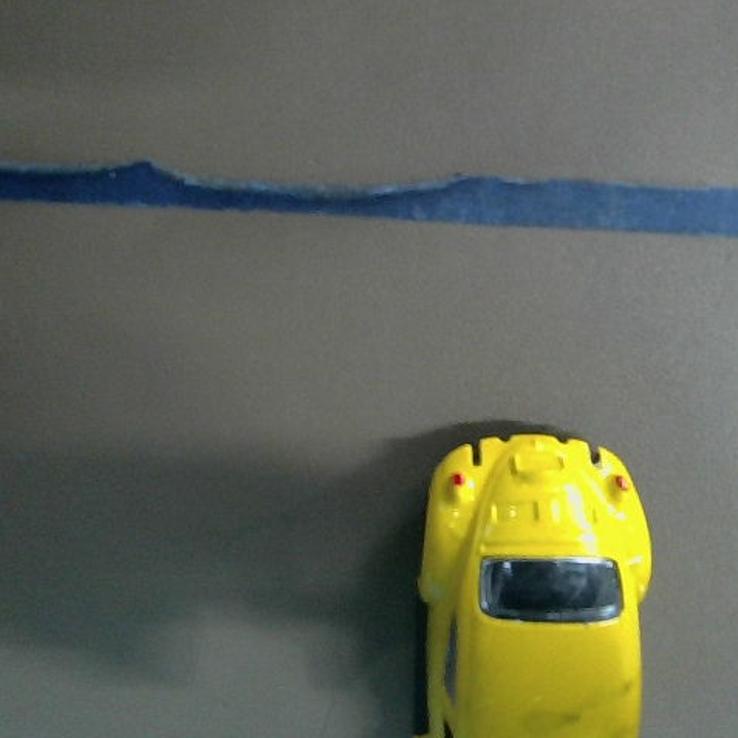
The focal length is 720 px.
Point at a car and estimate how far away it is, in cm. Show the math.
Location: (537, 551)
Edges: (418, 584), (645, 589)
Span in the image = sqrt((645 - 418)^2 + (589 - 584)^2) = 227 px
Physical span: about 4.5 cm
Depth = focal length * physical span / span in the image = 720 * 4.5 / 227 = 14.3 cm
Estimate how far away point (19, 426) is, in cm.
15.7
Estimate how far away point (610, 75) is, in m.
0.141
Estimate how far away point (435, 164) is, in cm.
14.4
